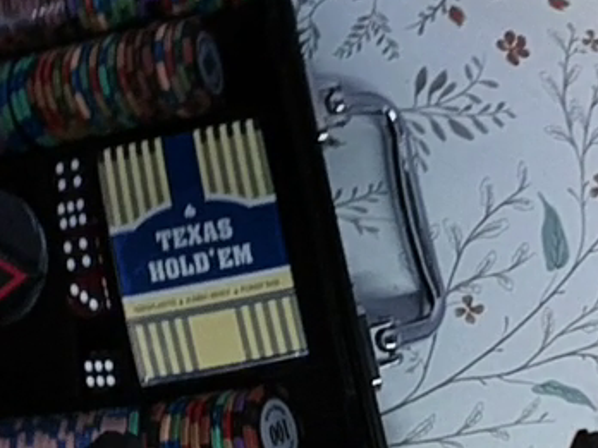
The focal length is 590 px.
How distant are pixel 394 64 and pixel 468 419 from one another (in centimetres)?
16.0

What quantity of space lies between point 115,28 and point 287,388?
0.515 ft

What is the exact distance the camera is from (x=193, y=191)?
0.216 meters

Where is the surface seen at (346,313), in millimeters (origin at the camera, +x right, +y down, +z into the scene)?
(16, 32, 206)

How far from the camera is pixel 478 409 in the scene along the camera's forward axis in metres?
0.237

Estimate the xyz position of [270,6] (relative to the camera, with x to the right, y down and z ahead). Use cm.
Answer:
(-1.2, -8.5, 21.7)

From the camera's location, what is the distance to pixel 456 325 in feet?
0.790

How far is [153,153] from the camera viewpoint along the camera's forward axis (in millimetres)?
216

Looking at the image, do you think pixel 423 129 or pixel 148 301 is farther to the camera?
pixel 423 129

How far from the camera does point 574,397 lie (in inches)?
9.33

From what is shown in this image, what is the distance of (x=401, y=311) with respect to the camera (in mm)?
240

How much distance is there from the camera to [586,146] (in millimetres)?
250

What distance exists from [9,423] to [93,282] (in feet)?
0.220

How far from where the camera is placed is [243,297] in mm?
215

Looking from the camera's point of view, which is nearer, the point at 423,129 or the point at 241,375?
the point at 241,375

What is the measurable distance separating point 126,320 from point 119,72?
9.2 cm

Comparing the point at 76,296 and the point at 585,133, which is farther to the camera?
the point at 585,133

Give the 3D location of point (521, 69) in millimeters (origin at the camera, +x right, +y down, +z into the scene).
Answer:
(104, -72, 254)

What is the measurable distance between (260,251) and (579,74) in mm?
175

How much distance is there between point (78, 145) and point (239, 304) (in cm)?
9.1

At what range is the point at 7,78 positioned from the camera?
0.205 metres
